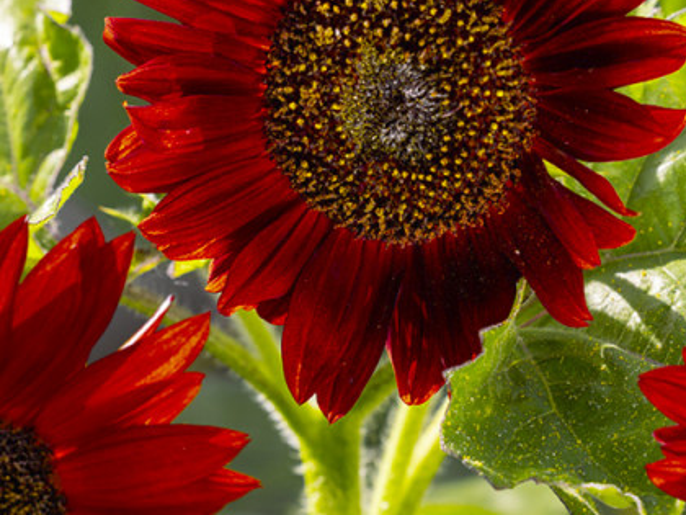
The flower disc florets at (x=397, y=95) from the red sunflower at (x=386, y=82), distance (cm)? about 0.4cm
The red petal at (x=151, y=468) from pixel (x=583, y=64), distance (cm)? about 11.6cm
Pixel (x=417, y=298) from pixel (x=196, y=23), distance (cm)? about 7.5cm
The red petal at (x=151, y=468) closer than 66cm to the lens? yes
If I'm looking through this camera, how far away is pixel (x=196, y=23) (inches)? about 13.9in
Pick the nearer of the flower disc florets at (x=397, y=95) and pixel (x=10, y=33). the flower disc florets at (x=397, y=95)
